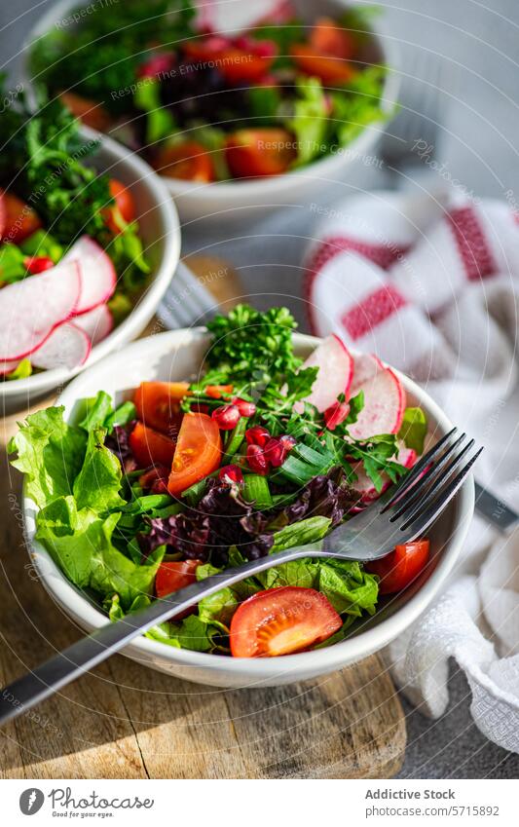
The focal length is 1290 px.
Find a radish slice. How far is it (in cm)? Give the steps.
Location: (92, 273)
Endpoints: (86, 236), (96, 306)
Span in pixels = sqrt((96 - 86)^2 + (306 - 236)^2) = 71 px
Actual span ≈ 3.0 cm
Depth = focal length * actual span / span in pixels = 1290 * 3.0 / 71 = 54.5 cm
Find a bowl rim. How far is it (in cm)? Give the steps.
Location: (279, 662)
Endpoints: (26, 542), (447, 573)
Span in pixels = sqrt((447 - 26)^2 + (573 - 542)^2) = 422 px
Actual span ≈ 13.9 cm
Depth = focal length * actual span / span in pixels = 1290 * 13.9 / 422 = 42.5 cm
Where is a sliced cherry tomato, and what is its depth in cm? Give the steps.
Location: (281, 622)
Endpoints: (230, 634), (334, 610)
Span in pixels = sqrt((334 - 230)^2 + (634 - 610)^2) = 107 px
Actual span ≈ 3.6 cm
Depth = focal length * actual span / span in pixels = 1290 * 3.6 / 107 = 43.4 cm
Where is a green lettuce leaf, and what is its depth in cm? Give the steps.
Location: (92, 551)
Endpoints: (40, 511), (150, 593)
Span in pixels = sqrt((150 - 40)^2 + (593 - 511)^2) = 137 px
Actual span ≈ 4.6 cm
Depth = focal length * actual span / span in pixels = 1290 * 4.6 / 137 = 43.3 cm
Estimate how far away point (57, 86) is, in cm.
66.2
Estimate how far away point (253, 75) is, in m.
0.666
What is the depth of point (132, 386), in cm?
49.6
